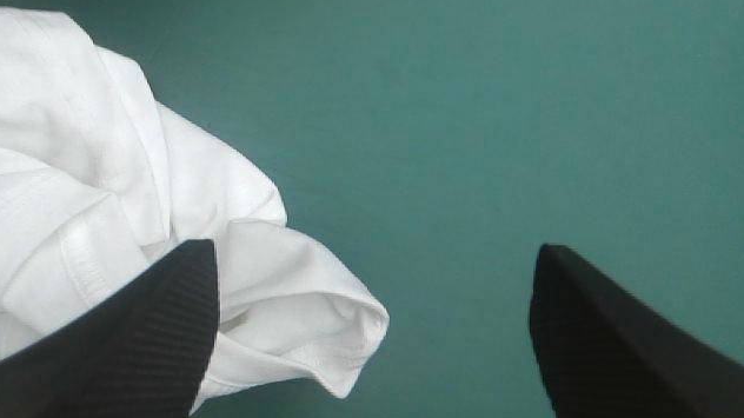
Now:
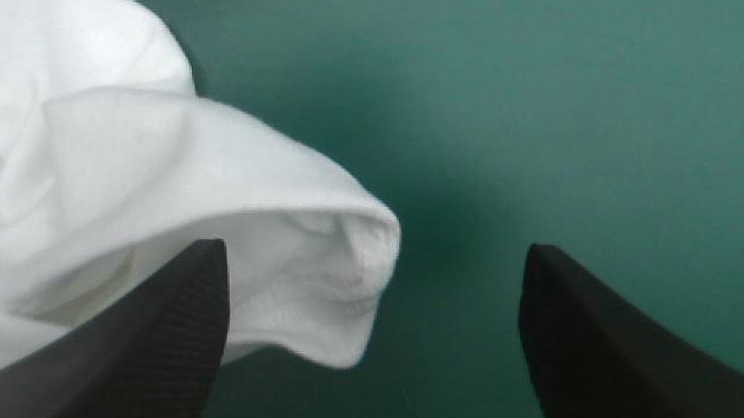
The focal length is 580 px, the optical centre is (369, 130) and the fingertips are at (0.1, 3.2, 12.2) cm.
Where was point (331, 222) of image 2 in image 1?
[356, 306]
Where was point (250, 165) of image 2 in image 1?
[334, 273]
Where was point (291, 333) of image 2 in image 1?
[319, 371]
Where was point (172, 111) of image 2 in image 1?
[299, 240]
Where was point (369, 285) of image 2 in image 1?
[365, 350]
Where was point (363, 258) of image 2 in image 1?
[366, 334]
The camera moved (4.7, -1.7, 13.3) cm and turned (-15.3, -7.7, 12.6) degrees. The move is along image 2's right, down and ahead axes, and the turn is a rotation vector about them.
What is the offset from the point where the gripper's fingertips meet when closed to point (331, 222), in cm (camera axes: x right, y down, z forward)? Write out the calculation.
Match in image 1: (356, 306)
Lens distortion: small
With the camera's turn undone = (356, 306) rotated by (15.3, 7.7, -12.6) degrees = (454, 138)
Shift in x = 454 - 331 = 123 px
Pixels from centre = 454 - 369 = 85 px
Depth = (focal length × move right - pixels from centre × move ahead) / shift = (580 × 4.7 - 85 × 13.3) / 123 = (2726 - 1130.5) / 123 = 1595.5 / 123 = 13.0 cm
Right of the camera = (x - centre x) × depth / focal length = (331 - 369) × 13.0 / 580 = -0.9 cm
Down from the camera = (y - centre y) × depth / focal length = (222 - 130) × 13.0 / 580 = 2.1 cm
From the fingertips = (right, down, depth) - fingertips = (-0.9, 2.1, 13.0) - (0.1, 3.2, 12.2) = (-1.0, -1.1, 0.8) cm
Between the fingers? maybe
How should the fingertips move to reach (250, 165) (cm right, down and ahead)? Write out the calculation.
Match in image 1: (334, 273)
Lens distortion: small
With the camera's turn undone = (334, 273) rotated by (15.3, 7.7, -12.6) degrees = (426, 112)
Shift in x = 426 - 250 = 176 px
Pixels from centre = 426 - 369 = 57 px
Depth = (focal length × move right - pixels from centre × move ahead) / shift = (580 × 4.7 - 57 × 13.3) / 176 = (2726 - 758.1) / 176 = 1967.9 / 176 = 11.2 cm
Right of the camera = (x - centre x) × depth / focal length = (250 - 369) × 11.2 / 580 = -2.3 cm
Down from the camera = (y - centre y) × depth / focal length = (165 - 130) × 11.2 / 580 = 0.7 cm
From the fingertips = (right, down, depth) - fingertips = (-2.3, 0.7, 11.2) - (0.1, 3.2, 12.2) = (-2.4, -2.5, -1.0) cm
Between the fingers? no
